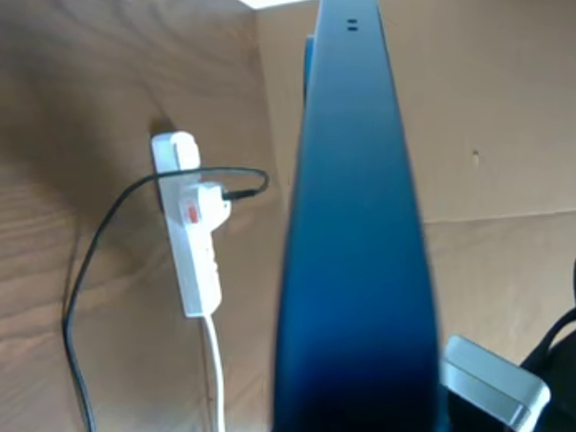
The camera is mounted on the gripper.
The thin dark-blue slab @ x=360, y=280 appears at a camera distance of 6 cm.
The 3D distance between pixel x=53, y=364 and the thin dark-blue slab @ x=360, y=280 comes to 41 cm.
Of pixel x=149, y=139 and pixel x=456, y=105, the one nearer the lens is pixel x=149, y=139.
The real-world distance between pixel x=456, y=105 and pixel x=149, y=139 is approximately 53 cm.
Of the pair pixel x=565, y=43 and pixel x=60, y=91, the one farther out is pixel x=565, y=43.
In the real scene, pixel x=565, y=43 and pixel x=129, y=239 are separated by 72 cm, point to point.
